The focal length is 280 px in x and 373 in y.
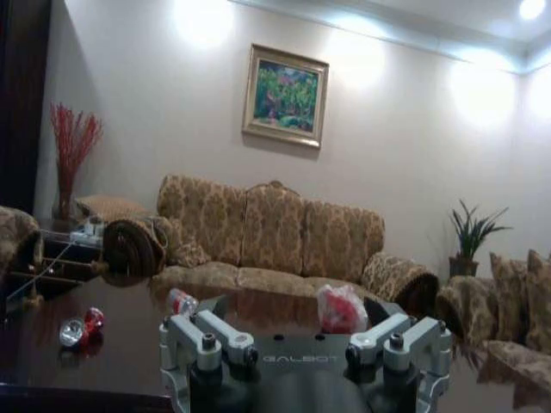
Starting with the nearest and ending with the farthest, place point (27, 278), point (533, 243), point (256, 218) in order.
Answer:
point (27, 278)
point (256, 218)
point (533, 243)

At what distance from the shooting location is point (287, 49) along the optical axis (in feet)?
9.254

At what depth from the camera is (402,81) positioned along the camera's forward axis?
2.965 metres

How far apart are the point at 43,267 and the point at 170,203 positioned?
0.895 meters

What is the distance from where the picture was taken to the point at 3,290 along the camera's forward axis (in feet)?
3.981

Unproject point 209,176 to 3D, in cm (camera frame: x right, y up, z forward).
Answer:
(-67.5, 24.4, 273.9)

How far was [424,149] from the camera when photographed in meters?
3.002

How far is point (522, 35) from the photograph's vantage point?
9.847ft

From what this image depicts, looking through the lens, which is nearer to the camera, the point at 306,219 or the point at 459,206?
the point at 306,219

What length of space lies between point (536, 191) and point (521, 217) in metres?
0.235

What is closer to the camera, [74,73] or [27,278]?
[27,278]

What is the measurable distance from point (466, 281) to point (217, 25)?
2.662 metres

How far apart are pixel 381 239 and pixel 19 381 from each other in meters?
2.506

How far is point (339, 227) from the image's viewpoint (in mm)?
2541

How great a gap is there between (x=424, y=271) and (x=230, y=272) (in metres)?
1.393

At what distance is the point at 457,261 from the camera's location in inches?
110.44

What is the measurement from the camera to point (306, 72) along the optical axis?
2.817 meters

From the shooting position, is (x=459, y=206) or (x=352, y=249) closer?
(x=352, y=249)

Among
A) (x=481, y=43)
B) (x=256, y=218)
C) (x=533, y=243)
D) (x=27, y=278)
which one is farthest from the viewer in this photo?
(x=481, y=43)

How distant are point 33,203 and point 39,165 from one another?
0.877 ft

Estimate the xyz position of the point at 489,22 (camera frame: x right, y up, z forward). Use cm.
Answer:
(219.4, 146.0, 290.1)

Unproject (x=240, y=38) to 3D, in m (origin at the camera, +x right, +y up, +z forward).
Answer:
(-0.376, 1.276, 2.767)

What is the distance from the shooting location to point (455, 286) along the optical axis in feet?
5.850
